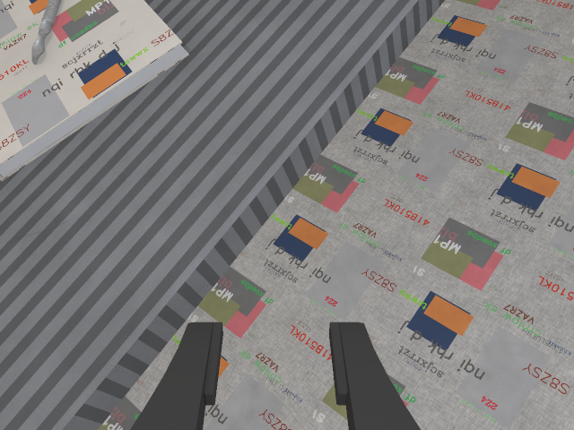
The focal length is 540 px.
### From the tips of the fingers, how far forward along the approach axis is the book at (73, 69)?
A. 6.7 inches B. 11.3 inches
B.

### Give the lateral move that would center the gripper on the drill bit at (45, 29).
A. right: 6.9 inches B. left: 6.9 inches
B.

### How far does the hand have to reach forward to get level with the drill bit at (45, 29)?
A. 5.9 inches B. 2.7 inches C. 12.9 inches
C.

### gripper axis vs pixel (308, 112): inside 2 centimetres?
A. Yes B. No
B.

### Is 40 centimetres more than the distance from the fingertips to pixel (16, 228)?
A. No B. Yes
B.

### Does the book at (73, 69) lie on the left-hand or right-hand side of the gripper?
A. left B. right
A.

